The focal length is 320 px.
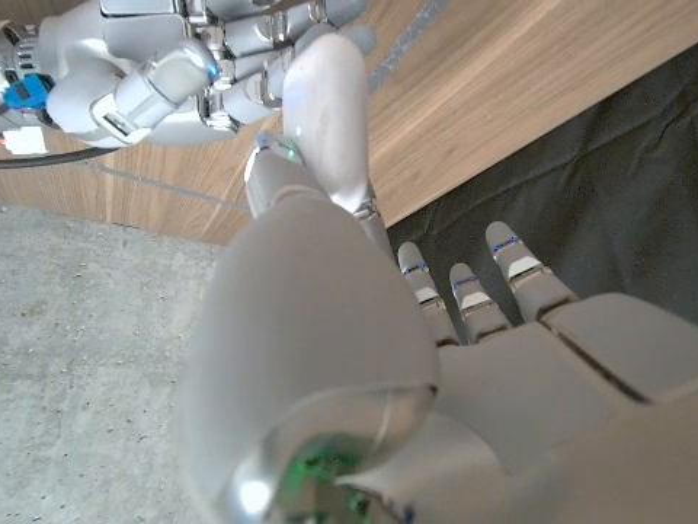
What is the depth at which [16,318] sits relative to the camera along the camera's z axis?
0.734 meters

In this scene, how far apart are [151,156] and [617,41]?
651mm

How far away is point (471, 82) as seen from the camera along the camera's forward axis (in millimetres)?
386

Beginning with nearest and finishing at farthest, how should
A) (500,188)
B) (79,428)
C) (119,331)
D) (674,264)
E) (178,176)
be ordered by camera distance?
1. (674,264)
2. (500,188)
3. (178,176)
4. (79,428)
5. (119,331)

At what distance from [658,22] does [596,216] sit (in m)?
0.192

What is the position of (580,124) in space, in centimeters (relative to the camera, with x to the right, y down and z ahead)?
(32.3, -17.6, 42.3)

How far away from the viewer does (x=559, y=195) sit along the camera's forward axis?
1.434 feet

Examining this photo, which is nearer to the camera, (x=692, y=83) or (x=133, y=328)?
(x=692, y=83)

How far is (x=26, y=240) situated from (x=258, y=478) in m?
1.017

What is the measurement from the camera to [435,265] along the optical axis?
618mm

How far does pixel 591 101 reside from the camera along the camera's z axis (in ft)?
1.316

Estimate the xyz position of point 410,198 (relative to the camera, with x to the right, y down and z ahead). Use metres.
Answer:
(0.125, -0.115, 0.633)

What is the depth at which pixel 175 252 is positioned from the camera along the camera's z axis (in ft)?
2.935

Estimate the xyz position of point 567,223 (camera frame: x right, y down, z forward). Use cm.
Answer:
(30.6, -5.0, 42.4)

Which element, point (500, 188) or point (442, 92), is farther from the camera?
point (500, 188)

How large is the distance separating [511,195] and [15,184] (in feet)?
3.154

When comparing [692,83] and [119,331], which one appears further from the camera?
[119,331]

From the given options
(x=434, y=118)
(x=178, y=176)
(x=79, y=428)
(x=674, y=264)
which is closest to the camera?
(x=674, y=264)

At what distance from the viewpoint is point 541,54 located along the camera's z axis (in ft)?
1.139

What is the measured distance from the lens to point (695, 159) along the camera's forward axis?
323mm

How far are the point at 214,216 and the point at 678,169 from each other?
792 millimetres

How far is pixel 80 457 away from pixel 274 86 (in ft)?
2.675

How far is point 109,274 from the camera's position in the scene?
2.700ft
